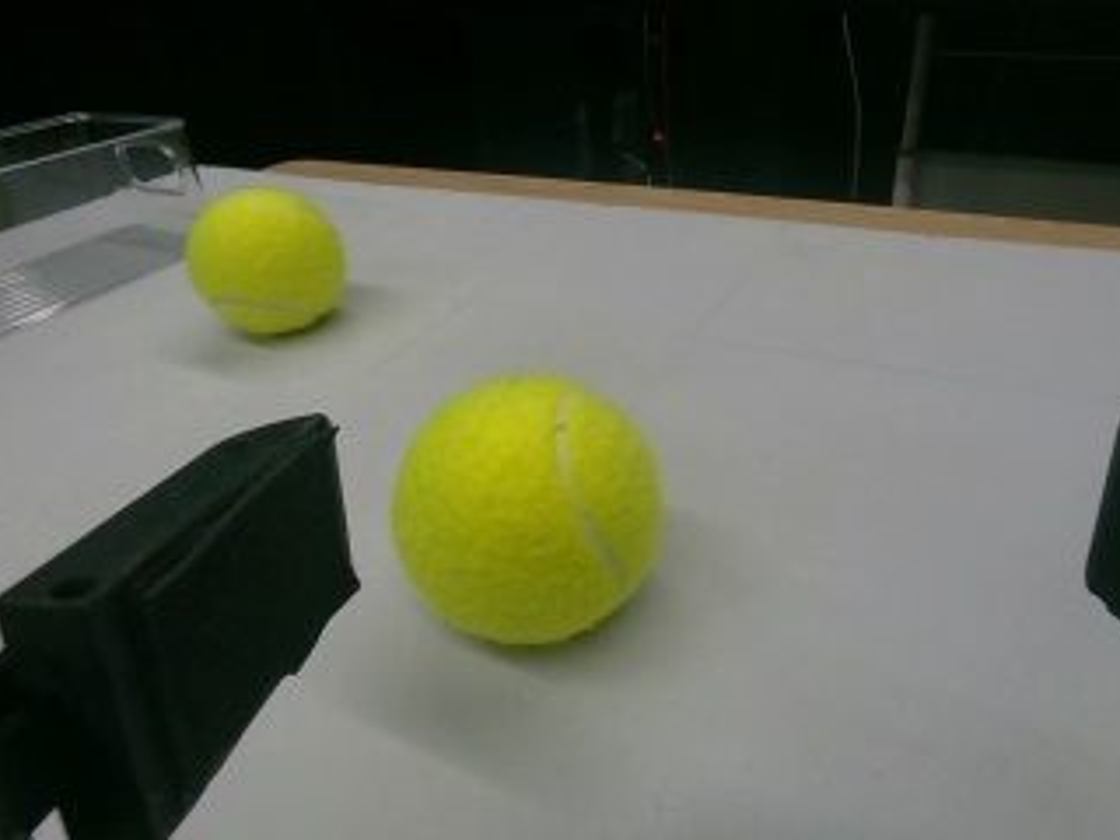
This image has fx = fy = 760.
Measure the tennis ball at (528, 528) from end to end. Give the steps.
True span ≈ 6.3 cm
Opposite edges: (528, 372), (528, 642)
Apparent span = 642 - 372 = 270 px
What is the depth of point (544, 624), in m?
0.172
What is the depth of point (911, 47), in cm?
145.9
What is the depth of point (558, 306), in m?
0.368
